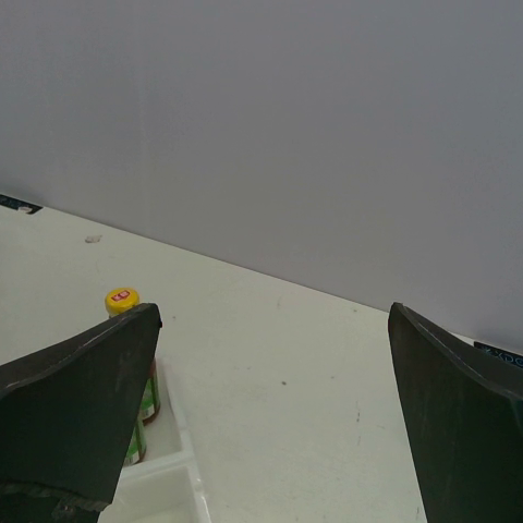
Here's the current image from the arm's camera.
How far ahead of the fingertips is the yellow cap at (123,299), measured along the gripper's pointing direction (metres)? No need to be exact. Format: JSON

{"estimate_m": 0.16}

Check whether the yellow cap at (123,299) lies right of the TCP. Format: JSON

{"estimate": false}

